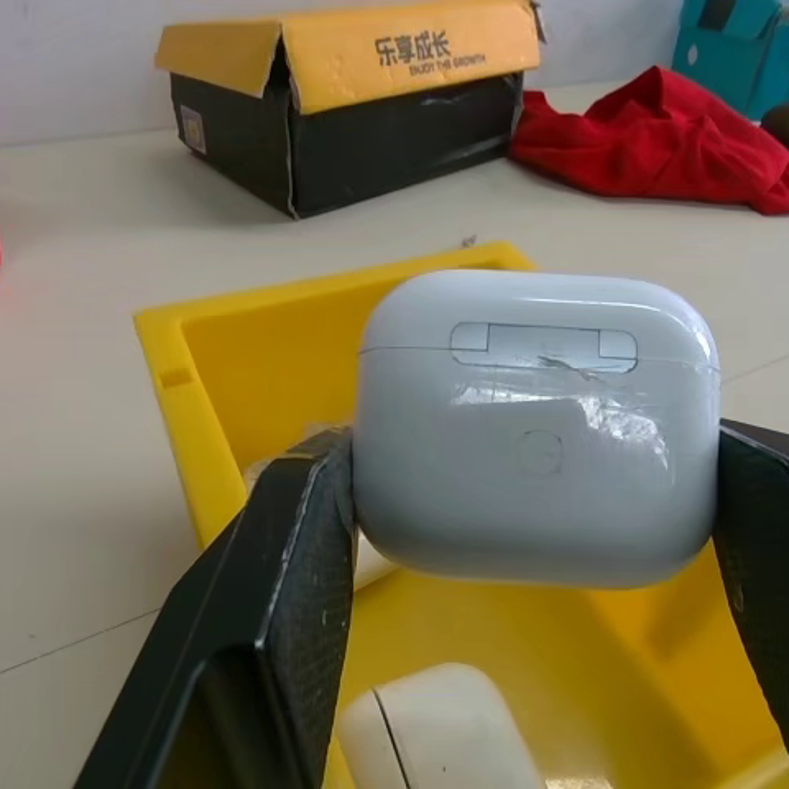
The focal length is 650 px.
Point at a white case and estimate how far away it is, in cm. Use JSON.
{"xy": [536, 426], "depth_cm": 8.8}
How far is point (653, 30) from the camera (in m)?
0.720
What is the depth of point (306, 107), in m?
0.362
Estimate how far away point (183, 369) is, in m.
0.173
